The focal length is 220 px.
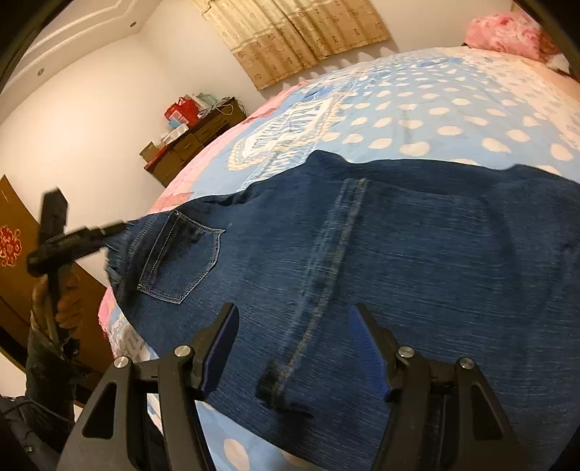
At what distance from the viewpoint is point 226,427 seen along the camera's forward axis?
0.12 metres

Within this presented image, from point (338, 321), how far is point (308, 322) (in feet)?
0.06

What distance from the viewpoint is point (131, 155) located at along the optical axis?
1.72m

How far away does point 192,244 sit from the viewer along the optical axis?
0.26 metres

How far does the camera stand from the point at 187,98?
6.464 ft

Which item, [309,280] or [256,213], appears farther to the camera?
[256,213]

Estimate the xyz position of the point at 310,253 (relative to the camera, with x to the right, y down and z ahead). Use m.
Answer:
(0.013, 0.003, 0.152)

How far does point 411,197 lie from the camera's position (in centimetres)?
12.8

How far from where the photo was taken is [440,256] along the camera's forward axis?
0.10m

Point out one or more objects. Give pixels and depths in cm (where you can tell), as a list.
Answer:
- brown dresser (191, 144): 175.1 cm
- bed (416, 120): 21.1 cm
- wooden door (21, 232)

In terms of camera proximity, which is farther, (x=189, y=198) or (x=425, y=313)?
(x=189, y=198)

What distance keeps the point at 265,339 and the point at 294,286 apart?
0.133ft

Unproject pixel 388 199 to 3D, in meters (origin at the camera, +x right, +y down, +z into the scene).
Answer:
(0.065, -0.034, 0.137)

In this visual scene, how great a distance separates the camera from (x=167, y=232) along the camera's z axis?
268mm

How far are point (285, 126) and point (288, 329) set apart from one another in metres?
0.48

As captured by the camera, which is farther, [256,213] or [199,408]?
[256,213]

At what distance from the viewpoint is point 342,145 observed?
27.0 centimetres

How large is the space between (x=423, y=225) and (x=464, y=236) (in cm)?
2.7
